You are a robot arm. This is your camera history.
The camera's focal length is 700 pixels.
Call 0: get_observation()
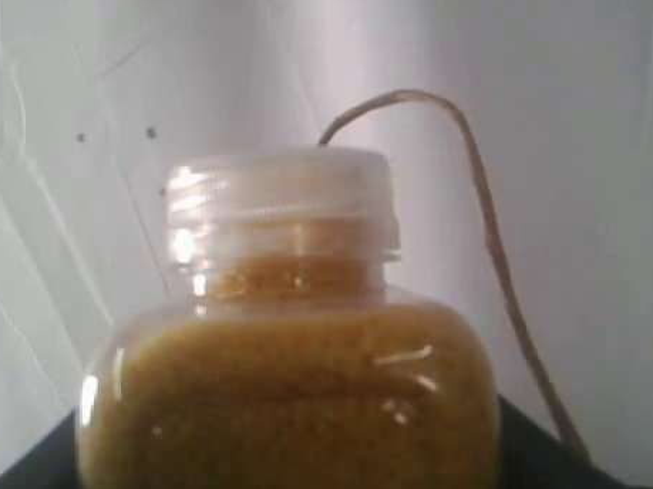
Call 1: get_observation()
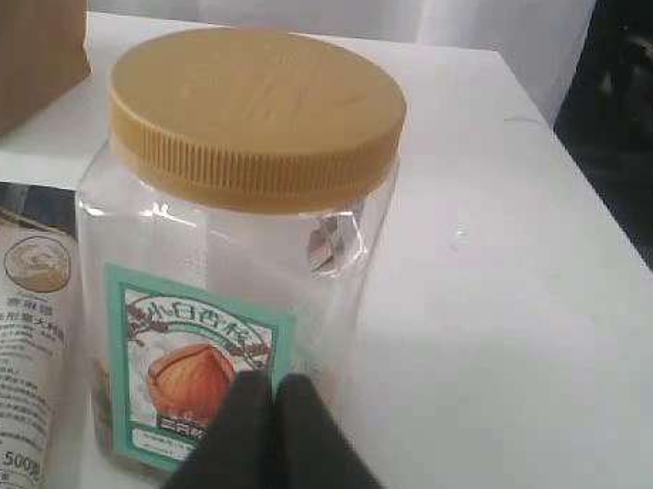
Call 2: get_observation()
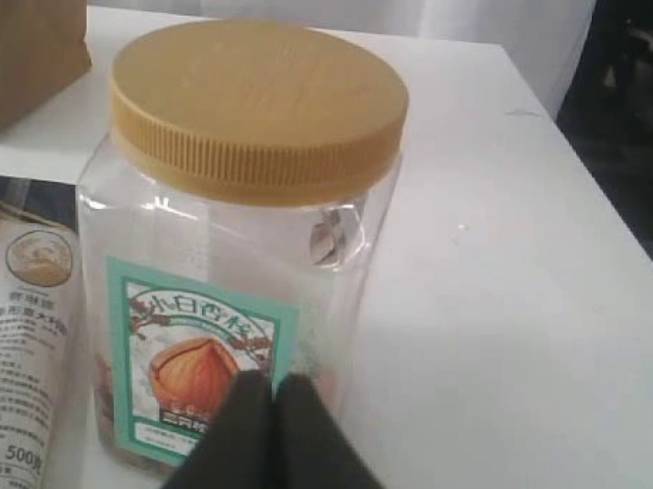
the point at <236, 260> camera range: 7.6 inches
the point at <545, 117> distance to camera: 23.8 inches
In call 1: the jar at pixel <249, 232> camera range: 7.3 inches
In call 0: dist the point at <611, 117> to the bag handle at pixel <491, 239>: 3.4 inches
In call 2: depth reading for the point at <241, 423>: 3.8 inches
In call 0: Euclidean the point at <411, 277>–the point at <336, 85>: 4.8 inches
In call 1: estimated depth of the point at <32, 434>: 10.2 inches
